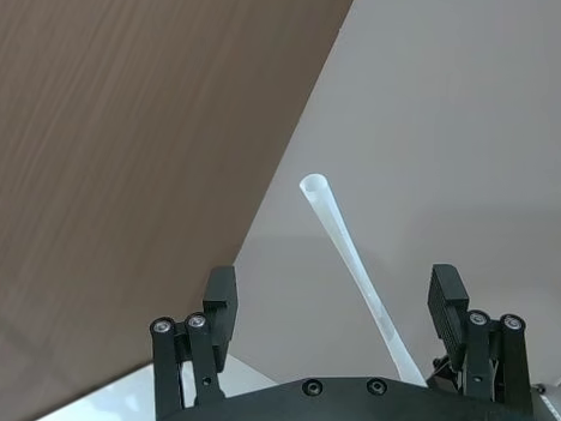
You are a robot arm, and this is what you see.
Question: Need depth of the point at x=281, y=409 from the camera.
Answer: 13 centimetres

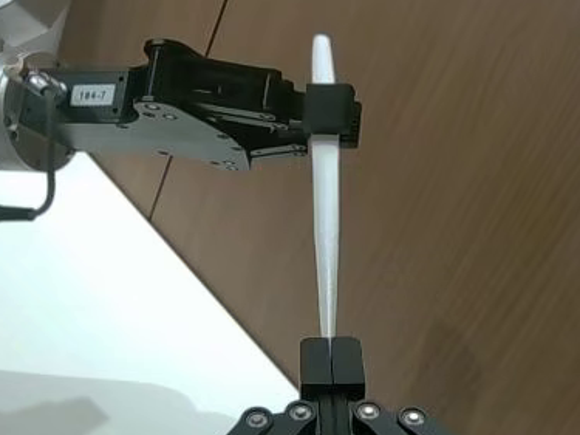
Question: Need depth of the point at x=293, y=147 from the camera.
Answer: 28 centimetres

